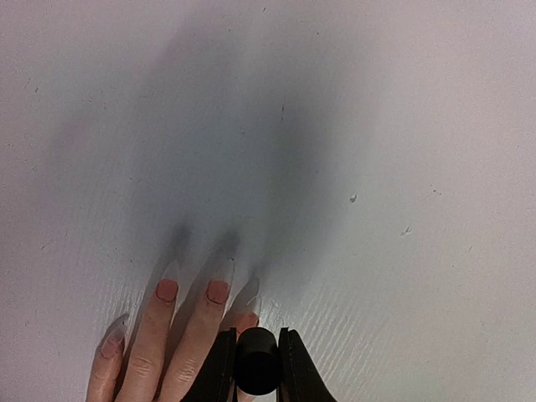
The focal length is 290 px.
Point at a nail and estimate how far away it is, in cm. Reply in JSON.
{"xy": [168, 288], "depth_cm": 12.8}
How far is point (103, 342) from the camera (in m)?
0.135
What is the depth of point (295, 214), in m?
0.150
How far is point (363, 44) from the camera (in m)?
0.155
